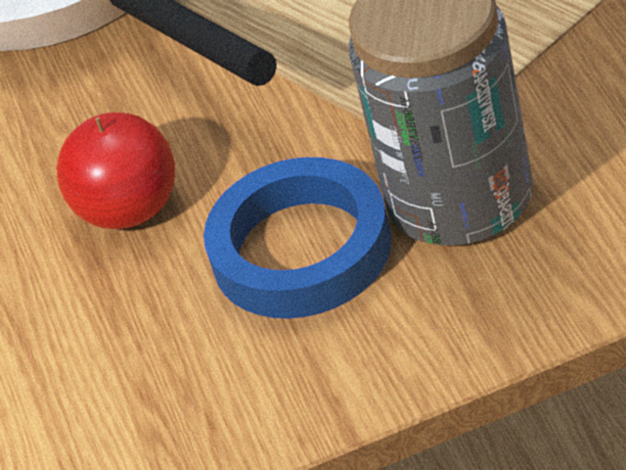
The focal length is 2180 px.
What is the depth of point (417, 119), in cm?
118.3
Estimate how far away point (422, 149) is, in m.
1.20
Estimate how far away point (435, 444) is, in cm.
119.2
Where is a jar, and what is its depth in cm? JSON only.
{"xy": [442, 116], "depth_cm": 118.0}
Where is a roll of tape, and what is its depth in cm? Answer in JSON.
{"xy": [311, 280], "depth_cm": 122.9}
